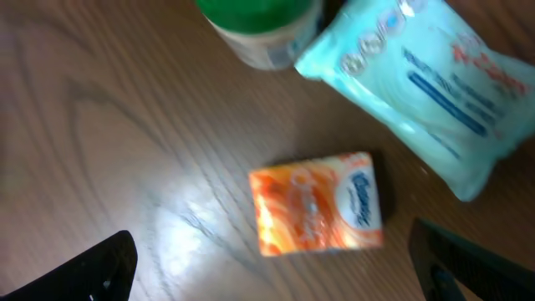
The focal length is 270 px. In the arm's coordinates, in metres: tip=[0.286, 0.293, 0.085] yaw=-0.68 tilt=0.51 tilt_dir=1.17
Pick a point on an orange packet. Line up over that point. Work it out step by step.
Orange packet: at (317, 212)
Where the gripper would land: (282, 215)
Offset right in the picture ≈ 0.020 m
Offset up in the picture ≈ 0.002 m
Picture right, in the arm's axes = (cos(yaw), sin(yaw)) = (cos(-0.68), sin(-0.68)) = (0.778, -0.629)
Picture up, in the arm's axes = (-sin(yaw), cos(yaw)) = (0.629, 0.778)
Move = offset right × picture right + offset up × picture up = 0.020 × (0.778, -0.629) + 0.002 × (0.629, 0.778) = (0.017, -0.011) m
Target = tip + move = (0.286, 0.293) + (0.017, -0.011) = (0.303, 0.282) m
Distance to move = √(0.017² + (-0.011)²) = 0.02025 m
Lined up before moving (within 0.02 m)? 0.02025 ≥ 0.02, so no
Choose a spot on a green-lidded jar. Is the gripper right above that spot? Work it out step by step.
Green-lidded jar: at (260, 24)
Where the gripper would land: (282, 215)
Offset right in the picture ≈ -0.005 m
Offset up in the picture ≈ 0.091 m
Picture right, in the arm's axes = (cos(yaw), sin(yaw)) = (cos(-0.68), sin(-0.68)) = (0.778, -0.629)
Picture up, in the arm's axes = (-sin(yaw), cos(yaw)) = (0.629, 0.778)
Move = offset right × picture right + offset up × picture up = -0.005 × (0.778, -0.629) + 0.091 × (0.629, 0.778) = (0.053, 0.074) m
Target = tip + move = (0.286, 0.293) + (0.053, 0.074) = (0.339, 0.367) m
Distance to move = √(0.053² + 0.074²) = 0.091 m
Lined up (within 0.02 m)? 0.091 ≥ 0.02, so no
